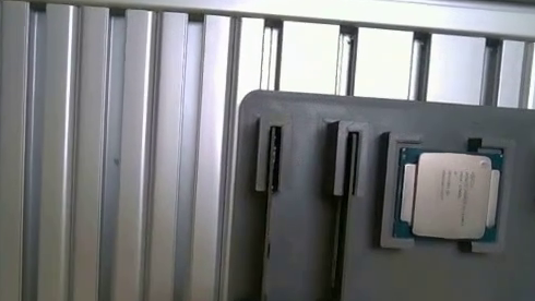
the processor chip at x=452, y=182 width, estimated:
3.9cm
